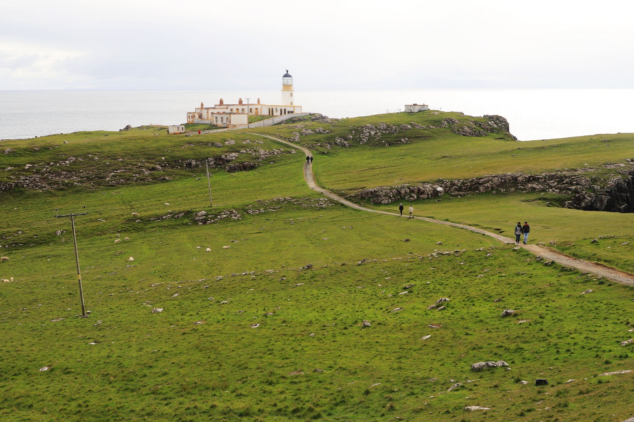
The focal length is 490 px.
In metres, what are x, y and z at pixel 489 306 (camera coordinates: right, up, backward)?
(11.63, -6.44, -33.11)

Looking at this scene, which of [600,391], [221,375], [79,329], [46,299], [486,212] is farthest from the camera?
[486,212]

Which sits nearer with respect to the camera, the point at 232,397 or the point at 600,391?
the point at 600,391

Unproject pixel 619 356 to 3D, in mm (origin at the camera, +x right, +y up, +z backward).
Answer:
(14005, -6773, -22786)

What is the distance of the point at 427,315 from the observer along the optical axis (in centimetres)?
3356

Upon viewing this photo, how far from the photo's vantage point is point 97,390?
92.4ft

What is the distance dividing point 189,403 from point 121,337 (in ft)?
44.4

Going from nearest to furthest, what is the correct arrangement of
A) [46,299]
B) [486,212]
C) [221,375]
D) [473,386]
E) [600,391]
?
[600,391]
[473,386]
[221,375]
[46,299]
[486,212]

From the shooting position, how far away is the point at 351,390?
2454cm

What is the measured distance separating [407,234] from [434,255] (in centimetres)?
1298

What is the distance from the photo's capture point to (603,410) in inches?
676

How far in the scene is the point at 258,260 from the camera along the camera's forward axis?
56450 mm

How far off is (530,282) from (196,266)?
117 feet

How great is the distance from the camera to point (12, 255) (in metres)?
66.6

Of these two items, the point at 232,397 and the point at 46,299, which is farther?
the point at 46,299

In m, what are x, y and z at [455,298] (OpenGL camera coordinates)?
(10.08, -6.33, -35.70)

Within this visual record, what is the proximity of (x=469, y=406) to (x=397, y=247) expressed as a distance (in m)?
35.1

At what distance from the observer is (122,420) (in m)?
24.6

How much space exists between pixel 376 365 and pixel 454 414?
7.36 metres

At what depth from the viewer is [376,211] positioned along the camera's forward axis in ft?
248

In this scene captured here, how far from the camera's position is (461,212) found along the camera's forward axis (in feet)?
234

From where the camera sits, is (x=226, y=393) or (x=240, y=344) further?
(x=240, y=344)

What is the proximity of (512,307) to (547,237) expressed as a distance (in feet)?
66.4
